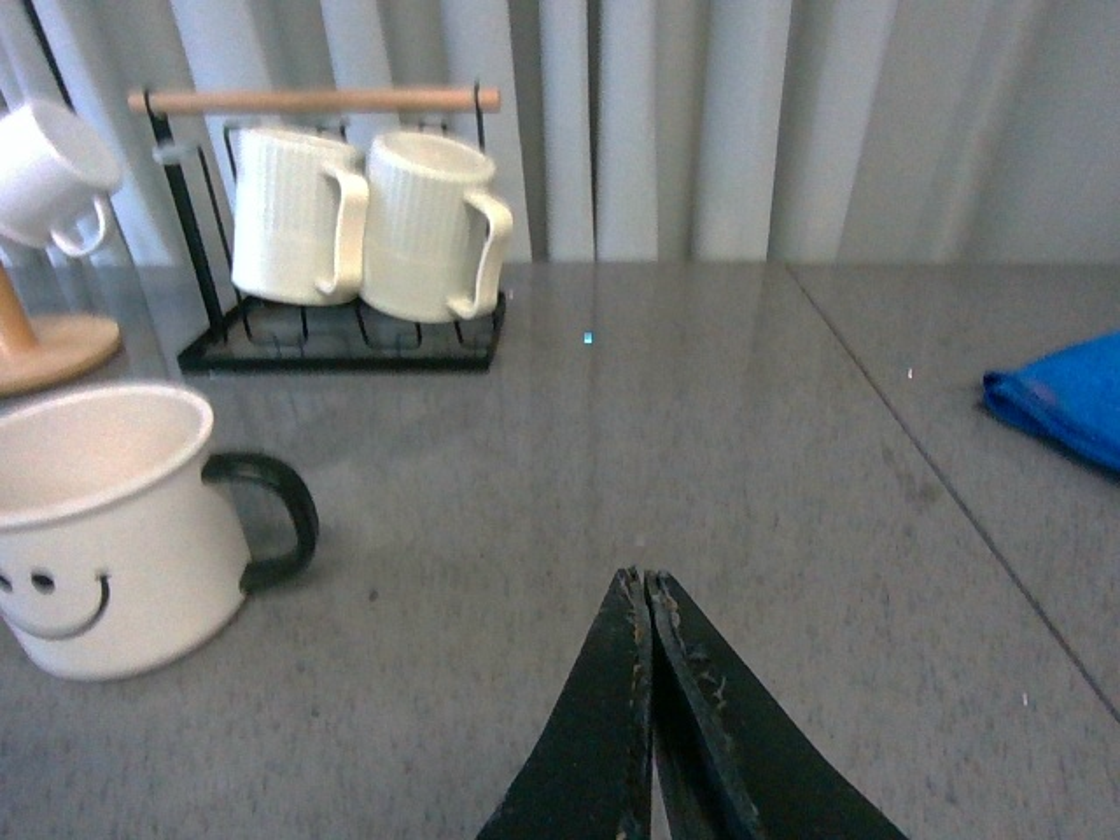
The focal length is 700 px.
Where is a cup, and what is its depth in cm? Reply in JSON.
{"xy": [126, 567], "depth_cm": 24.1}
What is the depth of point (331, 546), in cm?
33.6
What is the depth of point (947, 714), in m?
0.253
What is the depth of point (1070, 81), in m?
0.627
